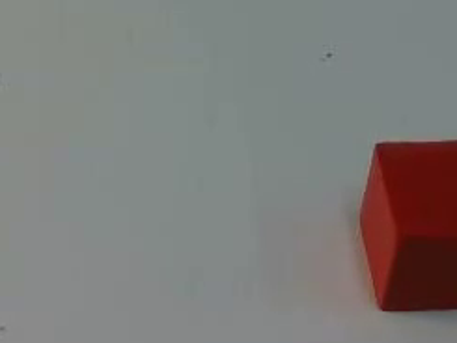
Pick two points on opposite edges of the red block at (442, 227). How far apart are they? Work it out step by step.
Real size ≈ 6.7 cm
Edge pixels: (440, 143), (445, 308)
Apparent size = sqrt((445 - 440)^2 + (308 - 143)^2) = 165 px
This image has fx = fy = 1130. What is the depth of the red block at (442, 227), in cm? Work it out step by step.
Distance from the camera = focal length * real size / apparent size = 1130 * 6.7 / 165 = 45.9 cm
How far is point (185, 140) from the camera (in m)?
0.53
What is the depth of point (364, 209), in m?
0.48
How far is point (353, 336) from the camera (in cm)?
45.6
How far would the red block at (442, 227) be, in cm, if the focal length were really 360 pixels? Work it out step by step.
Distance from the camera = focal length * real size / apparent size = 360 * 6.7 / 165 = 14.6 cm
